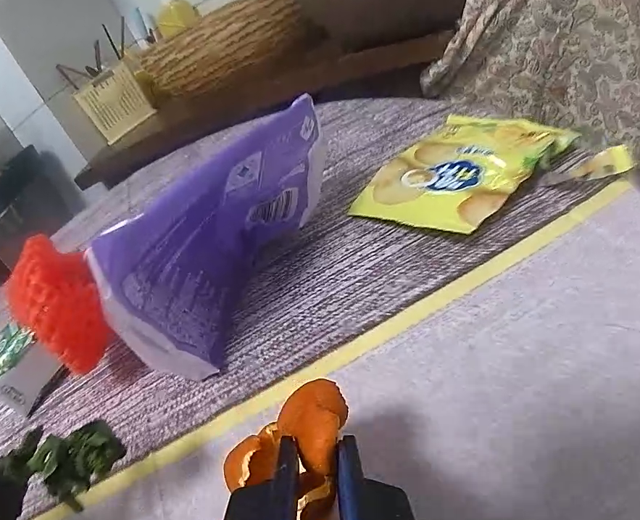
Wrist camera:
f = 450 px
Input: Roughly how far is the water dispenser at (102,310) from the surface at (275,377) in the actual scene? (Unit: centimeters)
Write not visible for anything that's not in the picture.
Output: not visible
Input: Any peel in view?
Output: Yes.
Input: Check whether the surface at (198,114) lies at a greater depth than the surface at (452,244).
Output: Yes.
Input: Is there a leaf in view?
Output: Yes.
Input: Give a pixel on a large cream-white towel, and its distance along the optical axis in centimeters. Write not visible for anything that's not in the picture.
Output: not visible
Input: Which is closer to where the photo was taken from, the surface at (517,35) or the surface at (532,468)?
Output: surface at (532,468)
